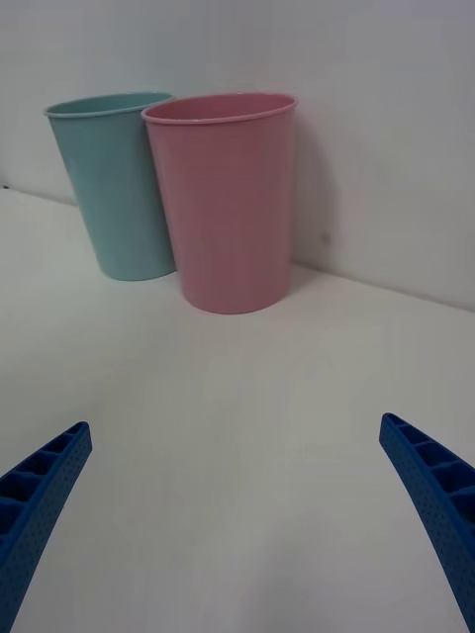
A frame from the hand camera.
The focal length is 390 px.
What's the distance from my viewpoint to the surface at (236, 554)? It's about 26.1 centimeters away.
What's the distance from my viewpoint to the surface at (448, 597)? It's about 23.3 centimeters away.
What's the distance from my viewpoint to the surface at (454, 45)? It's about 34.4 centimeters away.
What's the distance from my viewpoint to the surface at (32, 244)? It's about 68.5 centimeters away.
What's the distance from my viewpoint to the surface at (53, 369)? It's about 42.1 centimeters away.
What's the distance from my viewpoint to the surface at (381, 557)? It's about 25.3 centimeters away.
